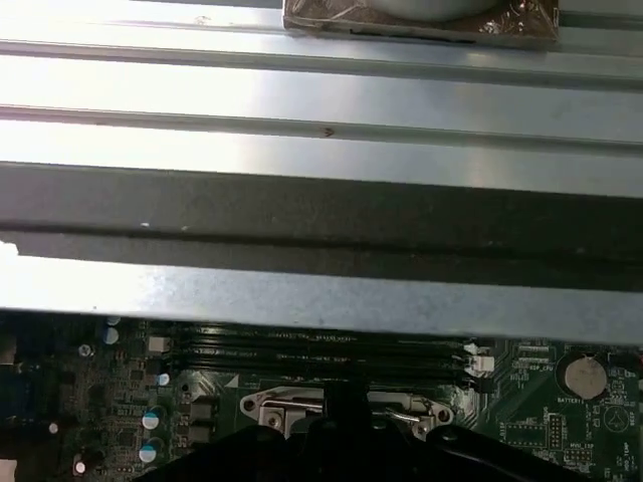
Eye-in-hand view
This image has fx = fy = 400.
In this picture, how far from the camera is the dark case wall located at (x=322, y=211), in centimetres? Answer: 4.9 cm
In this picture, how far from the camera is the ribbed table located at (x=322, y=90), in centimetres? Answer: 23.1 cm
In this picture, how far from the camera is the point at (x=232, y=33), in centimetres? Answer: 23.5 cm
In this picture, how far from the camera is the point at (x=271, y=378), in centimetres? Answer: 19.3 cm
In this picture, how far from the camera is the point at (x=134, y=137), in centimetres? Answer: 22.7 cm
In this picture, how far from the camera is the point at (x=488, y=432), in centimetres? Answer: 19.2 cm
